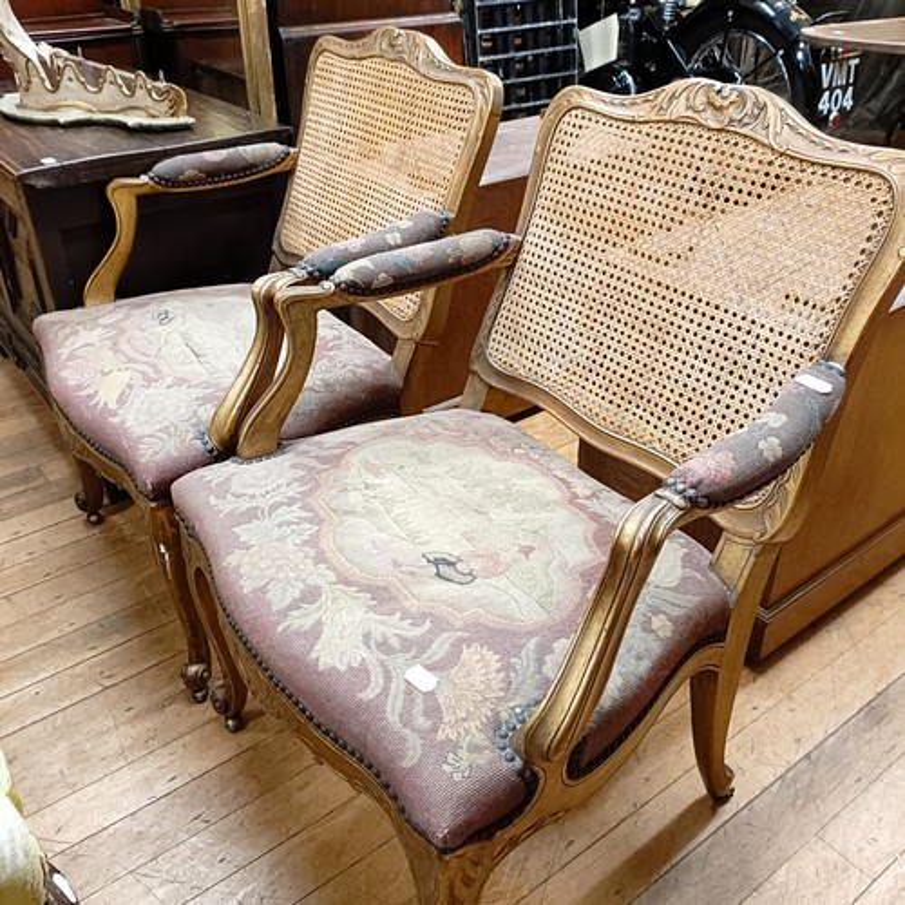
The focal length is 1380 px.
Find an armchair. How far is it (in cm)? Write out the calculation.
Position in the image: (230, 337)
Endpoints: (89, 516), (453, 66)
Span in the image = sqrt((453 - 89)^2 + (516 - 66)^2) = 579 px
Actual span: about 80.4 cm
Depth = focal length * actual span / span in the image = 1380 * 80.4 / 579 = 191.6 cm
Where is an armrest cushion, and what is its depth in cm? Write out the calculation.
Position in the image: (422, 263)
Endpoints: (335, 285), (518, 239)
Span in the image = sqrt((518 - 335)^2 + (285 - 239)^2) = 189 px
Actual span: about 23.2 cm
Depth = focal length * actual span / span in the image = 1380 * 23.2 / 189 = 169.4 cm
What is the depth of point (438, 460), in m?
1.672
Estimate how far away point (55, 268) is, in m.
2.106
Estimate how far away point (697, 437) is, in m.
1.597
